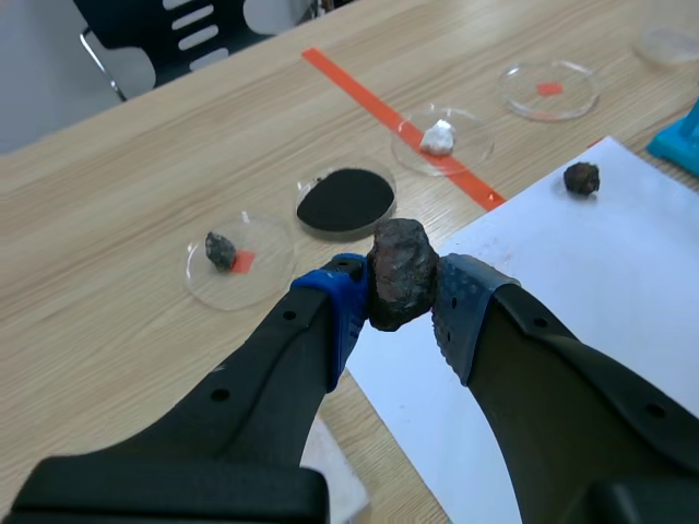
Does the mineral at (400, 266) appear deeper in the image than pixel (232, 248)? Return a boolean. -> false
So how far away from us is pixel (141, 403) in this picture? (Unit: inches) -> 11.1 in
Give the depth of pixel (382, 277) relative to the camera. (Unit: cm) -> 12.8 cm
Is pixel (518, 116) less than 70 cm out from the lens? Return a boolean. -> true
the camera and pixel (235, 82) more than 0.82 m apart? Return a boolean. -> false
